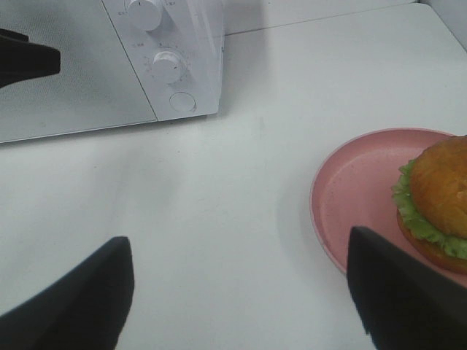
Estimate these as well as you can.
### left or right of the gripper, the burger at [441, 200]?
It's right for the burger at [441, 200].

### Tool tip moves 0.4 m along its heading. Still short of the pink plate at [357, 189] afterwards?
no

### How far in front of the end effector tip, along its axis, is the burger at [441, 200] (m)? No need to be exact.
Something like 0.16 m.

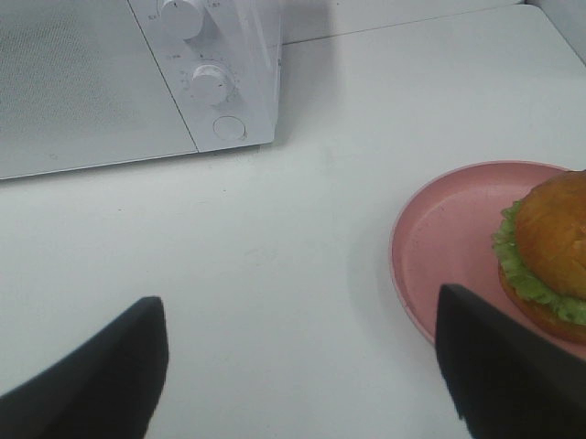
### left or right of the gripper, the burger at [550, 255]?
It's right for the burger at [550, 255].

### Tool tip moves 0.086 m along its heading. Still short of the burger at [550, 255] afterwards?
yes

